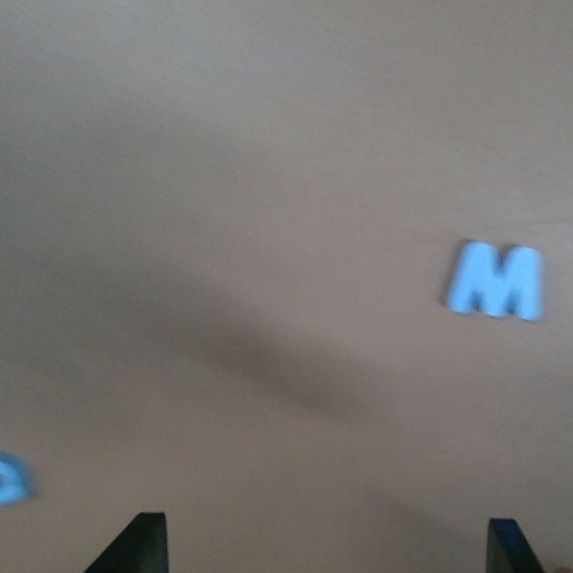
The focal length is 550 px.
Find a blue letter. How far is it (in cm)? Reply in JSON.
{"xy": [496, 287], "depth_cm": 23.4}
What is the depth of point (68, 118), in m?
0.228
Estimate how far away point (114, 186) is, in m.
0.233
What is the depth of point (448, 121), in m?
0.226
